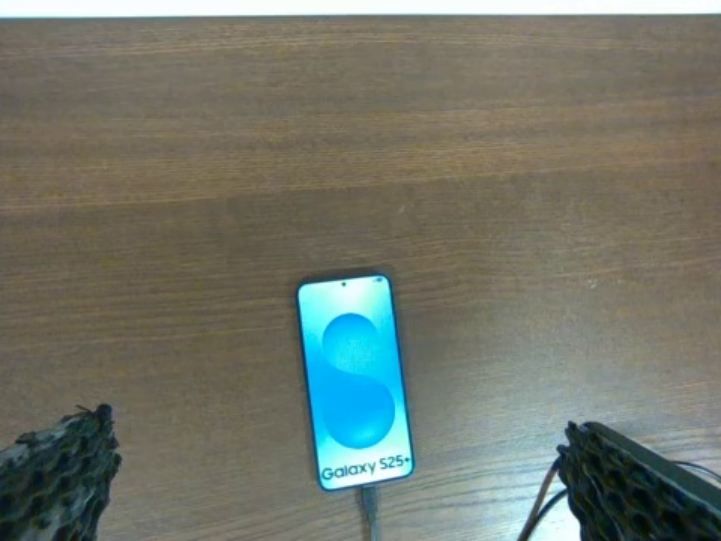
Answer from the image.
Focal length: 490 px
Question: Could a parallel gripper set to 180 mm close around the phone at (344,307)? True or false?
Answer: True

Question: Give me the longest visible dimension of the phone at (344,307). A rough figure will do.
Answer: 157 mm

